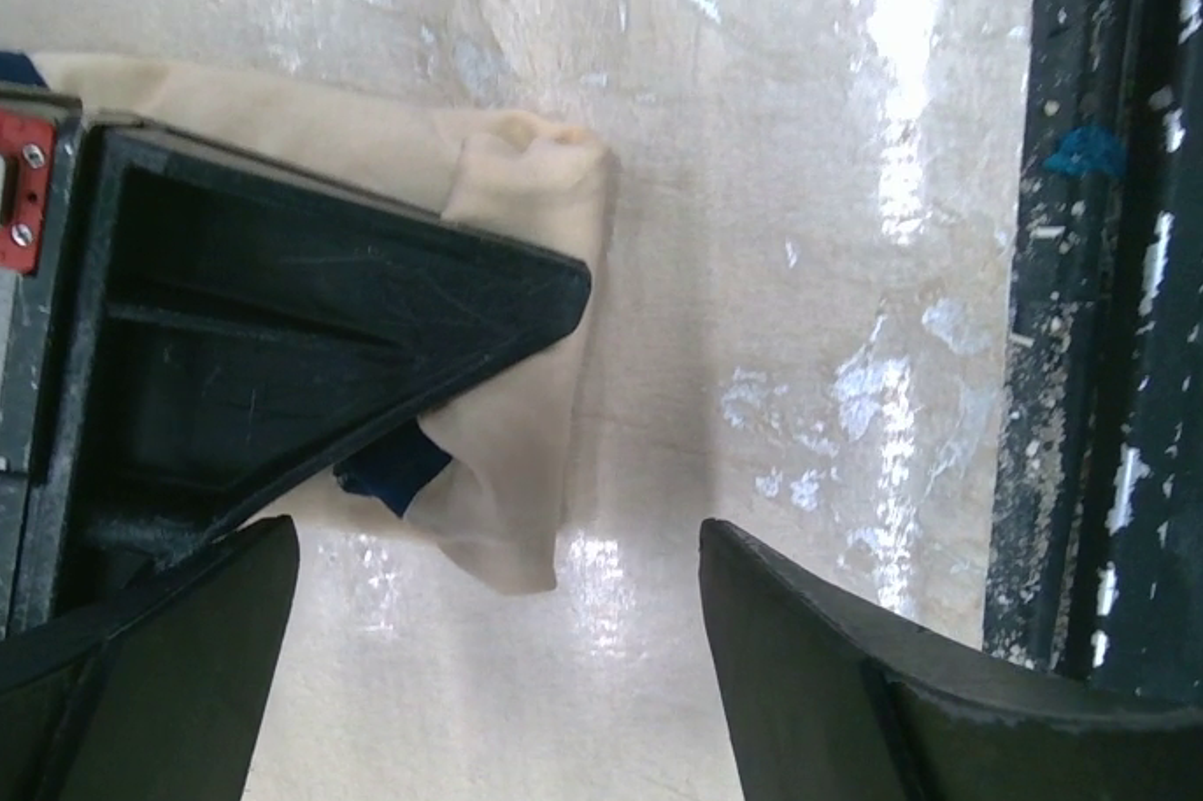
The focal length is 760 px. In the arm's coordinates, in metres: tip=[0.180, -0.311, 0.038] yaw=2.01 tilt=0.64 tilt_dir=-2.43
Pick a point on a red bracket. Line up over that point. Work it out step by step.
Red bracket: at (18, 135)
Where the gripper would land: (509, 511)
Error right in the image ≈ -0.048 m
Error up in the image ≈ 0.069 m
Image right, in the arm's axes = (cos(yaw), sin(yaw)) = (cos(2.01), sin(2.01)) = (-0.425, 0.905)
Image up, in the arm's axes = (-sin(yaw), cos(yaw)) = (-0.905, -0.425)
Move = error right * image right + error up * image up = -0.048 * (-0.425, 0.905) + 0.069 * (-0.905, -0.425) = (-0.042, -0.073) m
New position = tip + move = (0.180, -0.311) + (-0.042, -0.073) = (0.138, -0.384) m
Distance to move = sqrt((-0.042)^2 + (-0.073)^2) = 0.084 m
Lined up to begin with (within 0.02 m)? 0.084 >= 0.02, so no
